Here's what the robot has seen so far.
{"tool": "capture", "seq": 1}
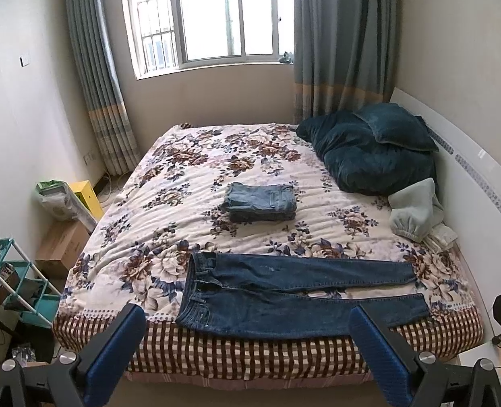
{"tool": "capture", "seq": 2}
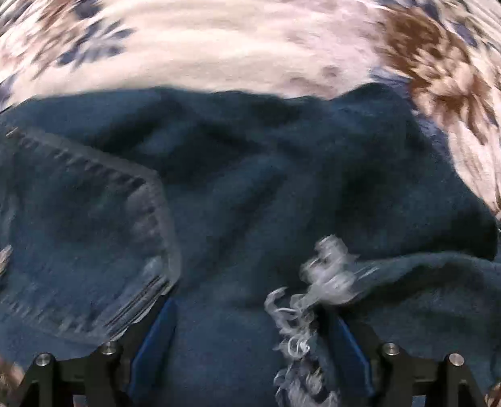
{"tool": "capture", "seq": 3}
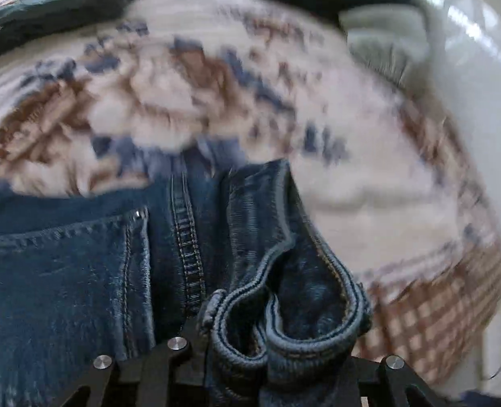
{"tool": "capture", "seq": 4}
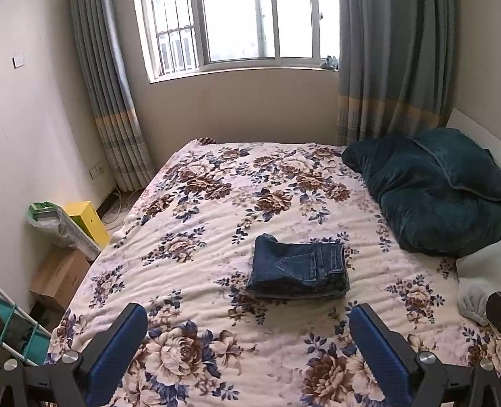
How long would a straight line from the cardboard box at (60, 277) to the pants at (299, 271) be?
1.41 m
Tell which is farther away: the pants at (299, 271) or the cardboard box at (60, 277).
the cardboard box
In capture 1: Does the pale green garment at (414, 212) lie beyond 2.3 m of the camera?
no
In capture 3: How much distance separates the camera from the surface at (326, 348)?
0.05 m
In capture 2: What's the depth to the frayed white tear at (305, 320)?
0.10 m
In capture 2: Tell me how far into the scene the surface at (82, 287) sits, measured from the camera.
0.09 m
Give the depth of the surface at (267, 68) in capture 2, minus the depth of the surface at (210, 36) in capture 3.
-0.19 m
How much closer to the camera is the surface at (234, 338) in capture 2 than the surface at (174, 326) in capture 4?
0.57 m
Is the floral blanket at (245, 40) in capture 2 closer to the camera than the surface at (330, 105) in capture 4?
yes
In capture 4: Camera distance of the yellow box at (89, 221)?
1.47 m
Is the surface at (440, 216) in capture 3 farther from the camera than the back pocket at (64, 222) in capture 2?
yes
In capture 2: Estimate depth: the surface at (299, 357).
0.09 m
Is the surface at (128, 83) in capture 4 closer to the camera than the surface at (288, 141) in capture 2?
no
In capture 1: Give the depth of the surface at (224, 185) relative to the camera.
1.29 m
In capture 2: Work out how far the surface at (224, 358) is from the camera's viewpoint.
0.09 m
